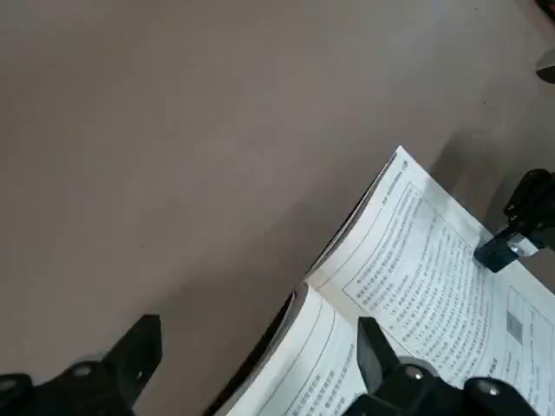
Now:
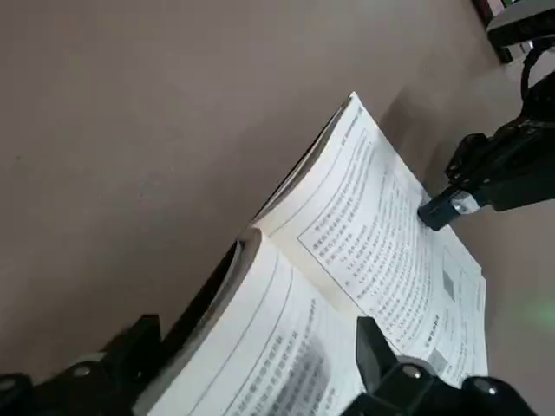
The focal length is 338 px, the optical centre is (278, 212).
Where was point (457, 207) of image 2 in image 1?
[515, 249]
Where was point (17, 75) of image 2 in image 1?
[141, 192]
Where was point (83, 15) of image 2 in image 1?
[178, 140]
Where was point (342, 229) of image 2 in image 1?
[382, 280]
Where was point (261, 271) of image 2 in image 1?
[303, 323]
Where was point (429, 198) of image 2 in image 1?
[488, 239]
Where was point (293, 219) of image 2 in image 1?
[337, 275]
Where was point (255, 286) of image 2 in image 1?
[297, 335]
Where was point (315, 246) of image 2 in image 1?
[358, 296]
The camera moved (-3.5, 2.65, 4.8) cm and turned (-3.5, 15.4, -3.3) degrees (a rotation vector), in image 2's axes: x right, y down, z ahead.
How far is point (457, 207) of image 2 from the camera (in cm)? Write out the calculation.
Same point in image 1: (515, 249)
Lens distortion: small
Corrected for the turn = (515, 249) rotated by (3.5, -15.4, 3.3) degrees = (396, 234)
Parallax in x = 396 - 457 = -61 px
Pixels from centre = 396 - 278 = 118 px
Depth = (focal length * move right - pixels from centre * move ahead) / parallax = (338 * (-3.5) - 118 * 4.8) / (-61) = (-1183 - 566.4) / (-61) = -1749.4 / (-61) = 28.7 cm
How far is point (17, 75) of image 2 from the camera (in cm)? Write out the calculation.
Same point in image 1: (141, 192)
Lens distortion: small
Corrected for the turn = (141, 192) rotated by (3.5, -15.4, 3.3) degrees = (20, 154)
Parallax in y = 154 - 75 = 79 px
Pixels from centre = 154 - 212 = -58 px
Depth = (focal length * move down - pixels from centre * move ahead) / parallax = (338 * 2.65 - (-58) * 4.8) / 79 = (895.7 - (-278.4)) / 79 = 1174.1 / 79 = 14.9 cm
